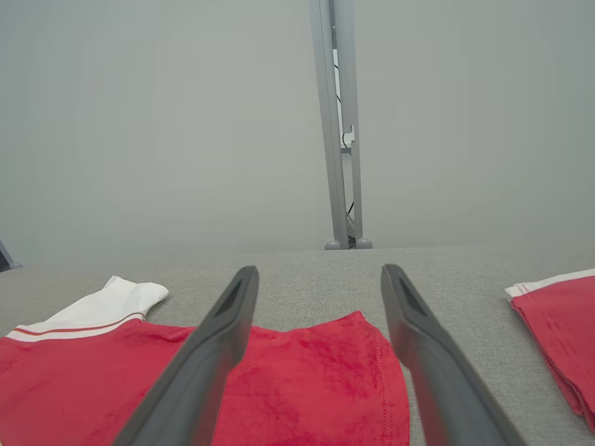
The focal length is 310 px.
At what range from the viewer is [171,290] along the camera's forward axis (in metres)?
0.394

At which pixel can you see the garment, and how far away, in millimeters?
(304, 378), 225 millimeters

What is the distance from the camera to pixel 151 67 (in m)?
0.649

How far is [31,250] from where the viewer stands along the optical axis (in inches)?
34.54

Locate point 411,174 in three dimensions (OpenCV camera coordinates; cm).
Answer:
(24.1, -10.3, 64.3)

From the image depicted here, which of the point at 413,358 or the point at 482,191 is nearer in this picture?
the point at 413,358

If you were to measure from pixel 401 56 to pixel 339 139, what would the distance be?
0.611 feet

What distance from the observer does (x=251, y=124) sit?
0.664 m

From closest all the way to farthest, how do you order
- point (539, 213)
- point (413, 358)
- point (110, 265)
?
point (413, 358) → point (110, 265) → point (539, 213)

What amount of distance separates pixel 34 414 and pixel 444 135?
0.700 metres

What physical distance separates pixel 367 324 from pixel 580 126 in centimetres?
60.5

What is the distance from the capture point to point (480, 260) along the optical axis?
1.188ft

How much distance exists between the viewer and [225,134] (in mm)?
679

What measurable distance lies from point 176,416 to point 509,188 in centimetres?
72.7

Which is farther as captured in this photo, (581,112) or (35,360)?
(581,112)

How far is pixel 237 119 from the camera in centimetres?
66.3

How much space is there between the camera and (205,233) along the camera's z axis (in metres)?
0.777

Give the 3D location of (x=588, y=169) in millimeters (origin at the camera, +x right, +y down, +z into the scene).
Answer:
(568, -107, 557)
